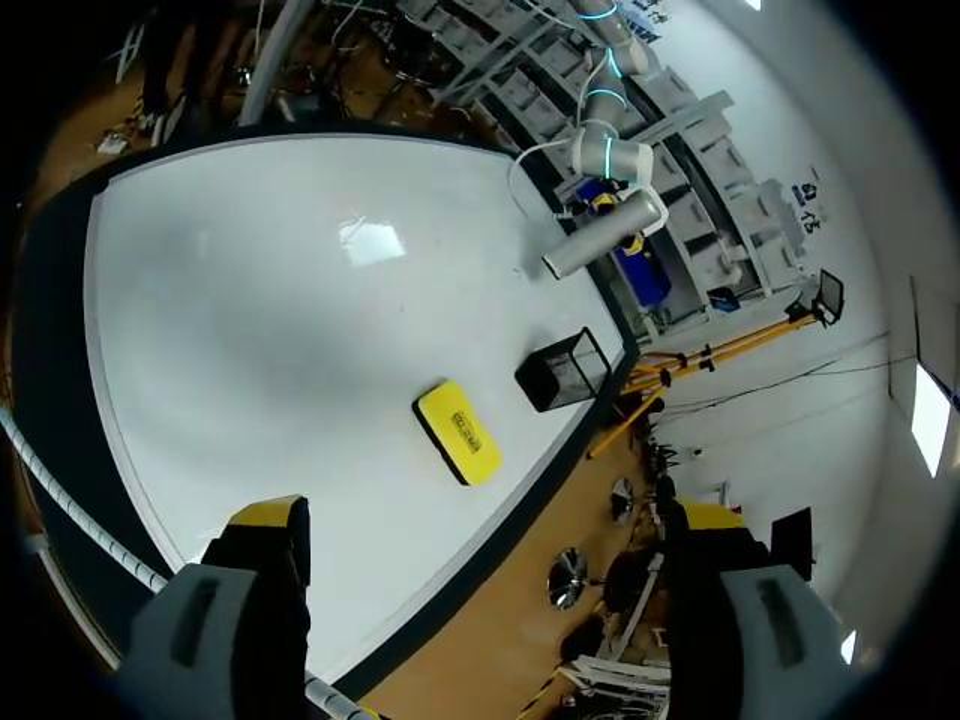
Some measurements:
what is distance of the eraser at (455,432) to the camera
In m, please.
about 0.311 m
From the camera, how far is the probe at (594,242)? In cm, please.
about 39.6 cm
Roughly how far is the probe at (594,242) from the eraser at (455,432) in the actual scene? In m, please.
about 0.311 m
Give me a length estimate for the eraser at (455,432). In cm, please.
about 11.4 cm
